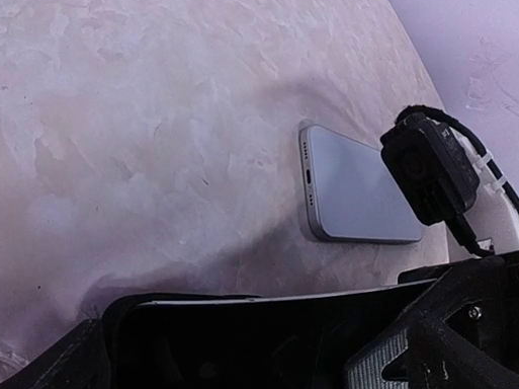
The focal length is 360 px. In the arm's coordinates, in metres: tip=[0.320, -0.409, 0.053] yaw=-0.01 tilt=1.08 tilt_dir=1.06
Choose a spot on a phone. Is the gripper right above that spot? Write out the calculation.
Phone: at (261, 356)
Spot straight below the gripper: (213, 337)
Gap right in the image ≈ 0.016 m
Gap up in the image ≈ -0.007 m
Image right, in the arm's axes = (cos(yaw), sin(yaw)) = (cos(-0.01), sin(-0.01)) = (1.000, -0.010)
Image up, in the arm's axes = (-sin(yaw), cos(yaw)) = (0.010, 1.000)
Move = gap right · image right + gap up · image up = 0.016 · (1.000, -0.010) + (-0.007) · (0.010, 1.000) = (0.016, -0.007) m
Goal = tip + move = (0.320, -0.409) + (0.016, -0.007) = (0.336, -0.416) m
Distance to move = √(0.016² + (-0.007)²) = 0.017 m
Lined up (within 0.02 m)? 0.017 < 0.02, so yes
